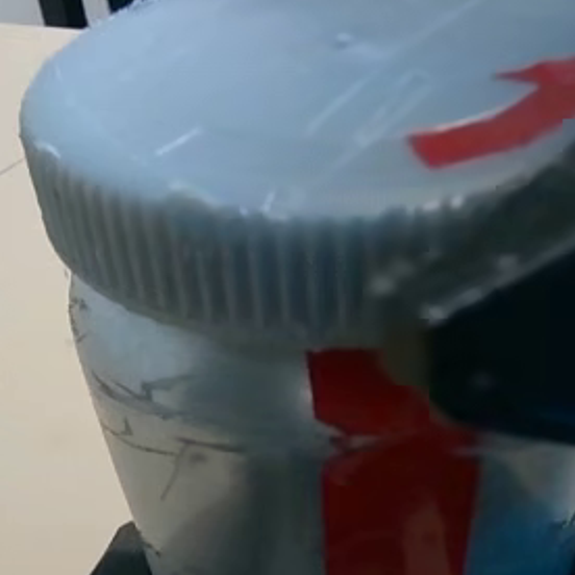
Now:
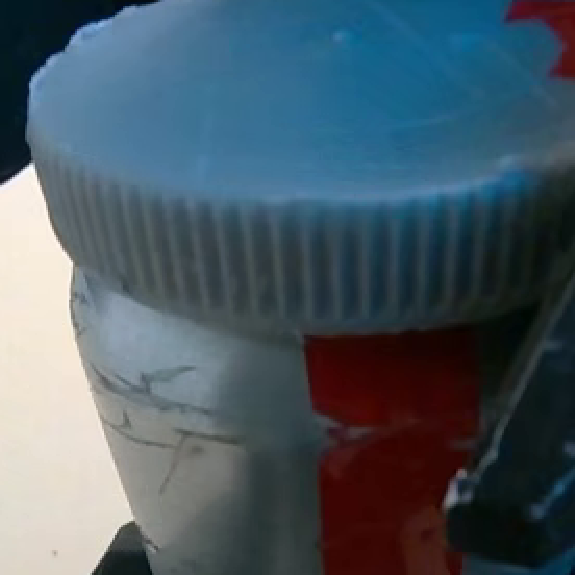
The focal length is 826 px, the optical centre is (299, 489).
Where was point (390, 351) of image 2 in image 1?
moved
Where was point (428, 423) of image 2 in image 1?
on the gripper
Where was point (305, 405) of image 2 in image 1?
moved
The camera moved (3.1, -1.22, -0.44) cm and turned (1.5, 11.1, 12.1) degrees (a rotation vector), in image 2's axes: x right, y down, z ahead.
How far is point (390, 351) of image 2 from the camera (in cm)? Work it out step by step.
In image 1: it moved, so can't triangulate
Estimated depth ≈ 5.9 cm
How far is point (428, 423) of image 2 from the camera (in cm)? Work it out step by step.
In image 1: it moves with the camera, so can't triangulate
Estimated depth ≈ 6.2 cm
